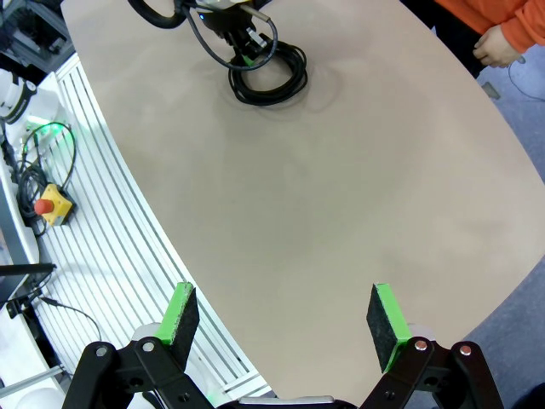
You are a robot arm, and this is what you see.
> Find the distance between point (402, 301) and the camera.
Estimated at 42.7 centimetres.
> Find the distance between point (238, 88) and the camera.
Estimated at 46.4 centimetres.
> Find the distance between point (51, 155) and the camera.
Estimated at 69.8 centimetres.
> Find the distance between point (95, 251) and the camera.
Estimated at 65.3 centimetres.
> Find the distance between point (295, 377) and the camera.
Estimated at 43.6 centimetres.
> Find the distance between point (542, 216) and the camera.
Estimated at 40.4 centimetres.
